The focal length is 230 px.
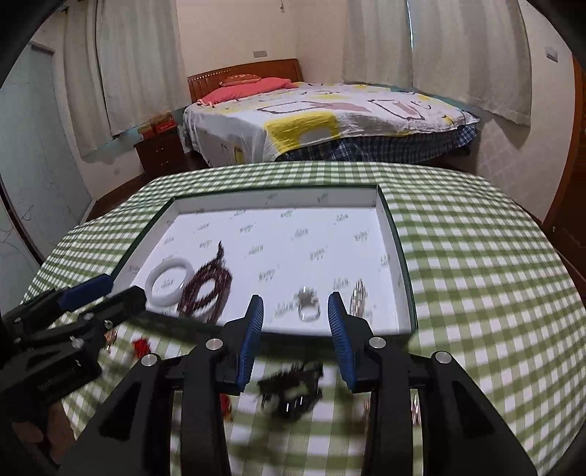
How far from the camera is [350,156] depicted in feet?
2.011

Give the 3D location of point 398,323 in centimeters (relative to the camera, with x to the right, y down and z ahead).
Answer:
(8.9, 6.8, 17.2)

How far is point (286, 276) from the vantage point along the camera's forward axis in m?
0.230

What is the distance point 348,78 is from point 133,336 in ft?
7.574

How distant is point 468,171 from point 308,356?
1737 millimetres

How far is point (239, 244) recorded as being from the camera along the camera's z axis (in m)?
0.275

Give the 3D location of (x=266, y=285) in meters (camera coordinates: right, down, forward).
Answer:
(-0.030, 0.041, 0.224)

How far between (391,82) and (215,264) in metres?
1.863

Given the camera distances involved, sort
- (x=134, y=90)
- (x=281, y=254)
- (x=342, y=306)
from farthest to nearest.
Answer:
(x=134, y=90)
(x=281, y=254)
(x=342, y=306)

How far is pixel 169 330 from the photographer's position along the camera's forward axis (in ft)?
0.629

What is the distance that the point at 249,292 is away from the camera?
21.9 centimetres

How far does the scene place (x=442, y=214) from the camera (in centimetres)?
28.0

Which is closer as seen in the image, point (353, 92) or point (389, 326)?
point (389, 326)

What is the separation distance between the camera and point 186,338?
184 mm

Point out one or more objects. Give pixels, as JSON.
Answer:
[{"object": "silver ring", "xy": [308, 308]}]

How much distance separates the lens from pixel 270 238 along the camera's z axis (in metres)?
0.276

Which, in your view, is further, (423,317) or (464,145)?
(464,145)

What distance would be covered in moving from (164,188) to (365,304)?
0.560m
